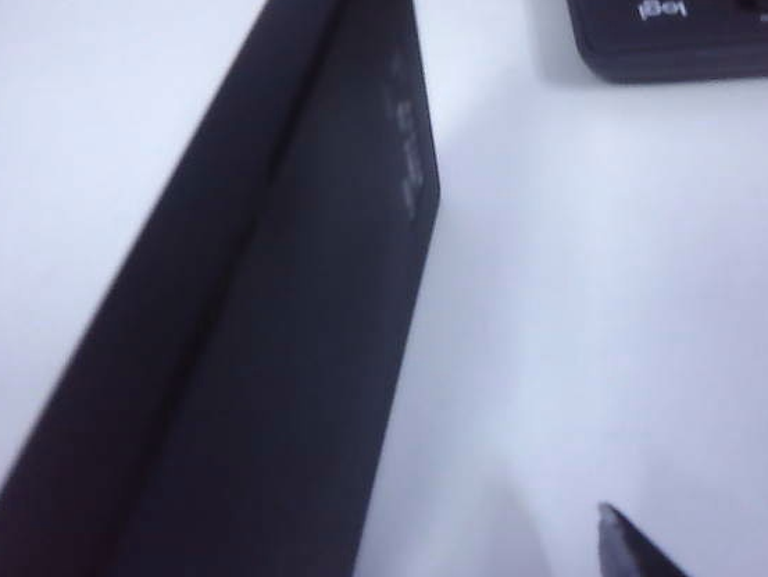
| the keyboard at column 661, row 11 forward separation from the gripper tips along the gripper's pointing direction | 132 mm. |
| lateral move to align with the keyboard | Right 78 mm. |
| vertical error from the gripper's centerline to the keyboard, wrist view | Up 58 mm. |
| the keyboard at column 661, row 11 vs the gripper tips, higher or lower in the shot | Higher. |
